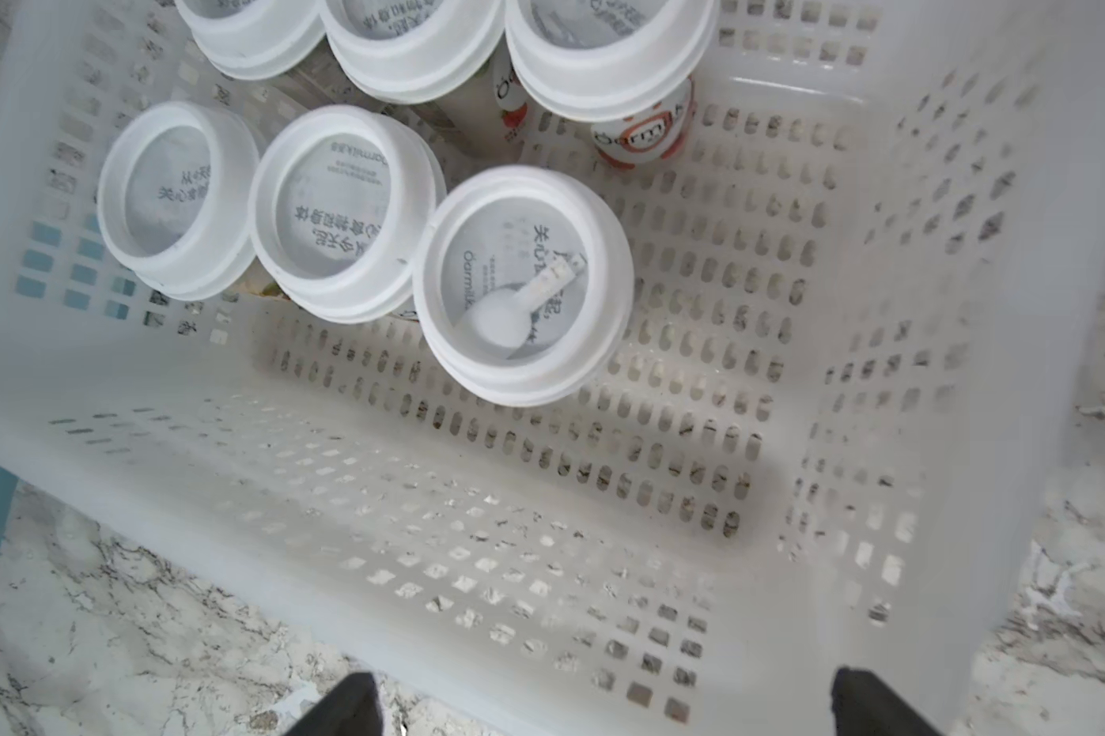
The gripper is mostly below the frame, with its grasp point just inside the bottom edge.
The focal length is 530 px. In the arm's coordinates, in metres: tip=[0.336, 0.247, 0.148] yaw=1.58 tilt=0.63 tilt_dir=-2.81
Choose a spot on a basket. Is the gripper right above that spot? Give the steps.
Basket: pixel (618, 565)
Going straight down, the gripper lands at: (654, 603)
Error right in the image ~ -0.016 m
Error up in the image ~ 0.007 m
Image right, in the arm's axes = (cos(yaw), sin(yaw)) = (cos(1.58), sin(1.58)) = (-0.009, 1.000)
Image up, in the arm's axes = (-sin(yaw), cos(yaw)) = (-1.000, -0.009)
Move = error right * image right + error up * image up = -0.016 * (-0.009, 1.000) + 0.007 * (-1.000, -0.009) = (-0.007, -0.016) m
Goal = tip + move = (0.336, 0.247) + (-0.007, -0.016) = (0.329, 0.231) m
Length of the move = sqrt((-0.007)**2 + (-0.016)**2) = 0.017 m
Lined up (within 0.02 m)? 0.017 < 0.02, so yes
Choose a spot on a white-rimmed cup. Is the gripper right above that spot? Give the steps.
White-rimmed cup: pixel (519, 217)
Going straight down, the gripper lands at: (654, 603)
Error right in the image ~ -0.039 m
Error up in the image ~ 0.115 m
Image right, in the arm's axes = (cos(yaw), sin(yaw)) = (cos(1.58), sin(1.58)) = (-0.009, 1.000)
Image up, in the arm's axes = (-sin(yaw), cos(yaw)) = (-1.000, -0.009)
Move = error right * image right + error up * image up = -0.039 * (-0.009, 1.000) + 0.115 * (-1.000, -0.009) = (-0.115, -0.040) m
Goal = tip + move = (0.336, 0.247) + (-0.115, -0.040) = (0.221, 0.207) m
Length of the move = sqrt((-0.115)**2 + (-0.040)**2) = 0.122 m
Lined up (within 0.02 m)? 0.122 >= 0.02, so no
